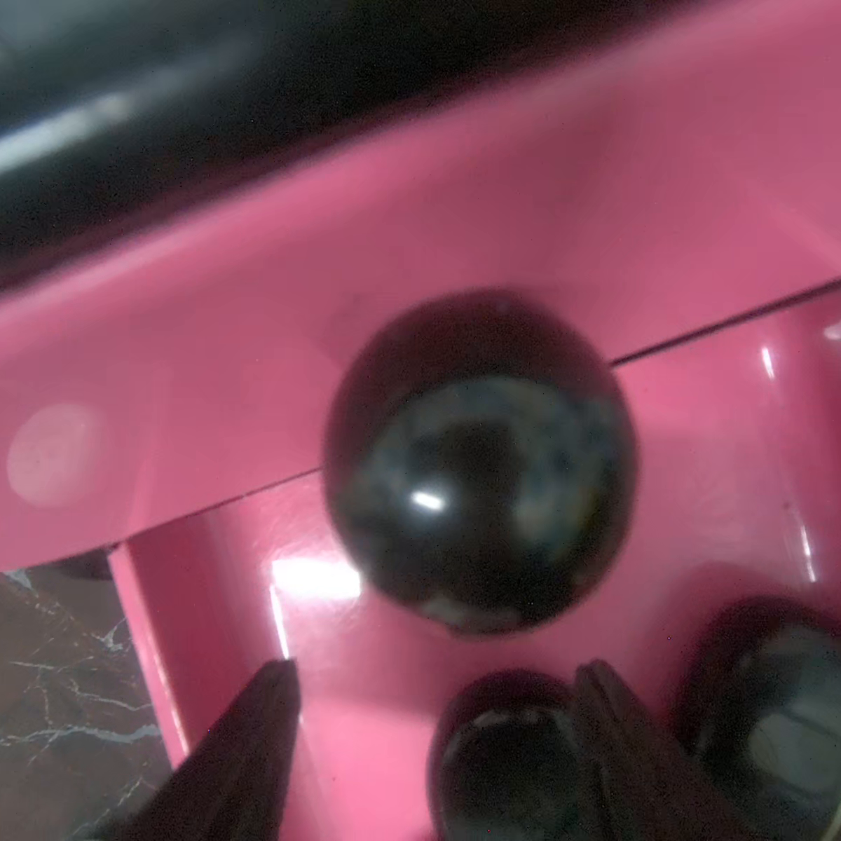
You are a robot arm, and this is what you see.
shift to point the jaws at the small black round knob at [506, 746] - 2cm right; 3cm down
